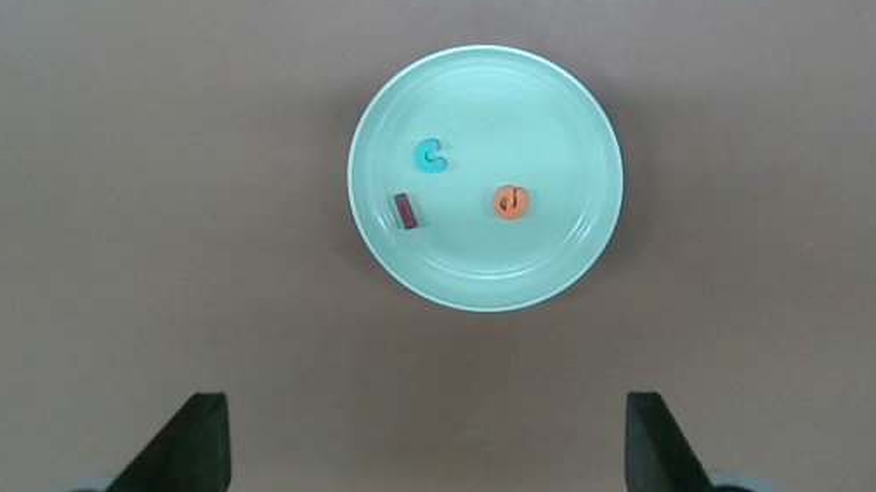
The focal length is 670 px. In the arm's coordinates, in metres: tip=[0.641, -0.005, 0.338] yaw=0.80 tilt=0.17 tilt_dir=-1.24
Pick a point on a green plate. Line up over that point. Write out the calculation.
Green plate: pixel (514, 120)
Spot straight below the gripper: (494, 126)
Gap right in the picture ≈ 0.014 m
Gap up in the picture ≈ 0.004 m
Picture right, in the arm's axes = (cos(yaw), sin(yaw)) = (cos(0.80), sin(0.80)) = (0.697, 0.717)
Picture up, in the arm's axes = (-sin(yaw), cos(yaw)) = (-0.717, 0.697)
Move = gap right × picture right + gap up × picture up = 0.014 × (0.697, 0.717) + 0.004 × (-0.717, 0.697) = (0.007, 0.013) m
Target = tip + move = (0.641, -0.005) + (0.007, 0.013) = (0.648, 0.008) m
Length of the move = √(0.007² + 0.013²) = 0.015 m
Already lined up (within 0.02 m)? 0.015 < 0.02, so yes
